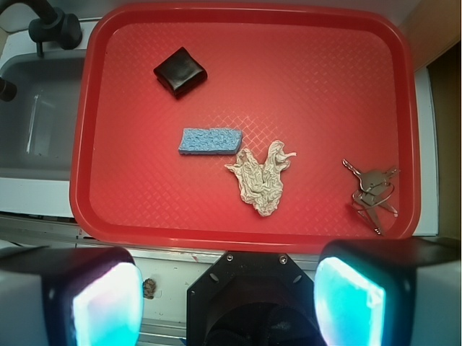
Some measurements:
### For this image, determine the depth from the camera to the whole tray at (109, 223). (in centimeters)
28.3 cm

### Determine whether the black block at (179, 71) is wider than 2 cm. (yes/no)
yes

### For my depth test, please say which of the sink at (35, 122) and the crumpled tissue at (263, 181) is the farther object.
the sink

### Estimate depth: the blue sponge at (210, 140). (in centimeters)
27.2 cm

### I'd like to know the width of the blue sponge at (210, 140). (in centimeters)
3.0 cm

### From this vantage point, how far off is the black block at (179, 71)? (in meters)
0.284 m

